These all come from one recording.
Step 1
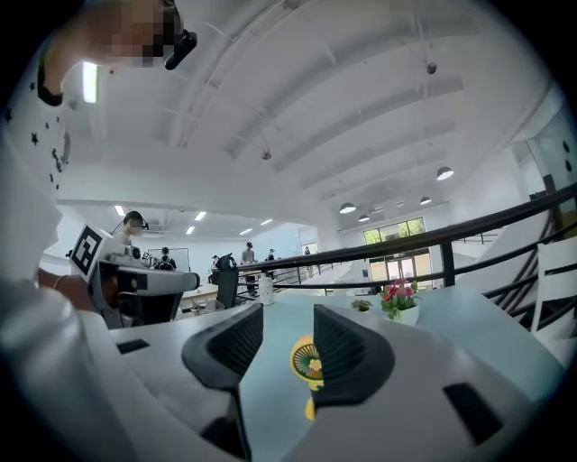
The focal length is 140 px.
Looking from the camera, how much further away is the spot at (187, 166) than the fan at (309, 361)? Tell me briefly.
Looks like 1.98 m.
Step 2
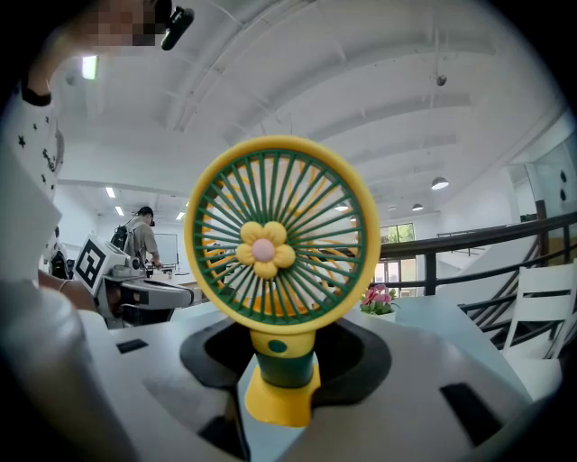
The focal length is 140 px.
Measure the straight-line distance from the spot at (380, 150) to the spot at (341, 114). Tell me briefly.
roughly 1.88 m
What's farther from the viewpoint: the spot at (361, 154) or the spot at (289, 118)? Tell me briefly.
The spot at (361, 154) sits farther back.
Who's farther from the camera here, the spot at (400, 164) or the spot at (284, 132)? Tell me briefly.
The spot at (400, 164), it's more distant.
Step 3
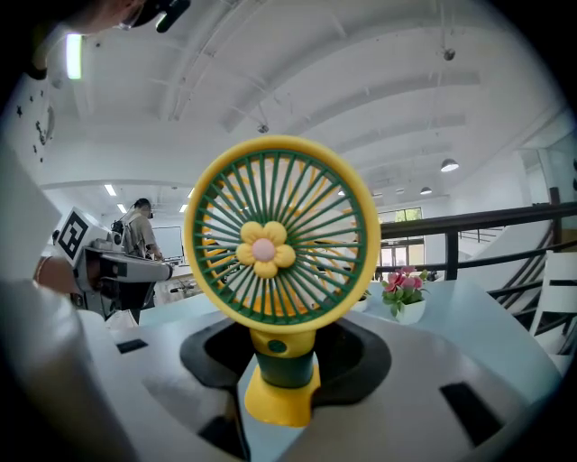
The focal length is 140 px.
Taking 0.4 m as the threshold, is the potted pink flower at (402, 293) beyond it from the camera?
Nope
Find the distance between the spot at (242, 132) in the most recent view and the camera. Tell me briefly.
The spot at (242, 132) in the most recent view sits about 2.57 m away.
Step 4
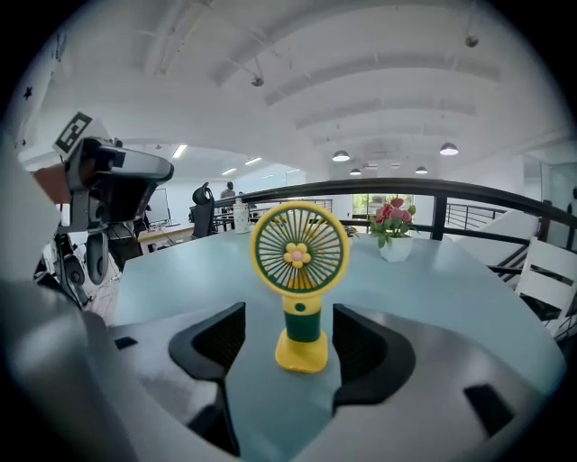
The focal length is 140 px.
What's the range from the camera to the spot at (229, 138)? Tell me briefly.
Approximately 2.43 m.
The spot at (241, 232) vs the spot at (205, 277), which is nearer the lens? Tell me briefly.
The spot at (205, 277) is nearer.
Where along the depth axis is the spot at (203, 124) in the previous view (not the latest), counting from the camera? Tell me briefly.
Approximately 2.01 m.
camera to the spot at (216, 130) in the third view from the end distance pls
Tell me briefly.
Looks like 2.19 m.
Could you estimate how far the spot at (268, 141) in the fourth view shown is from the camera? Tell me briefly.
Around 3.24 m.
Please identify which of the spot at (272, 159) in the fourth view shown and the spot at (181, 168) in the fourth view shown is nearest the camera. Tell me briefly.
That would be the spot at (272, 159) in the fourth view shown.
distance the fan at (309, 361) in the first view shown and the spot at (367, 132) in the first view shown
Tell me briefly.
~4.21 m
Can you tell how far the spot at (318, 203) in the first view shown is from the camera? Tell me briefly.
5.60 m from the camera.
